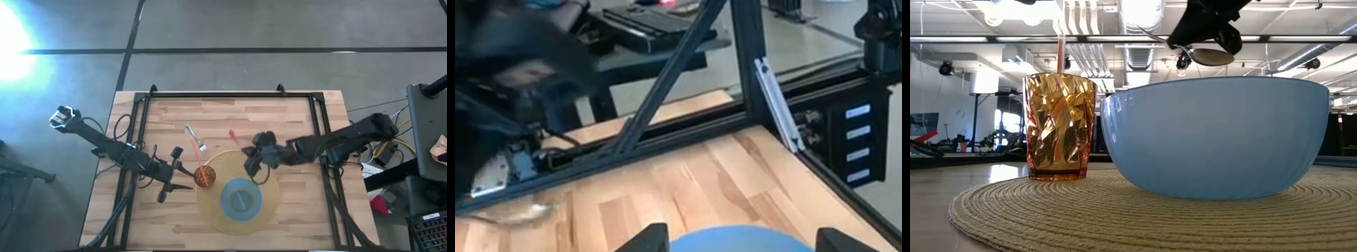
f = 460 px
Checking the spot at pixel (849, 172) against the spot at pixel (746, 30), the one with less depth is the spot at pixel (746, 30).
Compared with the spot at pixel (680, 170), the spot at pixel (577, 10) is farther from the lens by 45.0 cm.
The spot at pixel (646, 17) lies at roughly 108.9 cm from the camera.
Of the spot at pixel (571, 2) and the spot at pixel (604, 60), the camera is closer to the spot at pixel (604, 60).
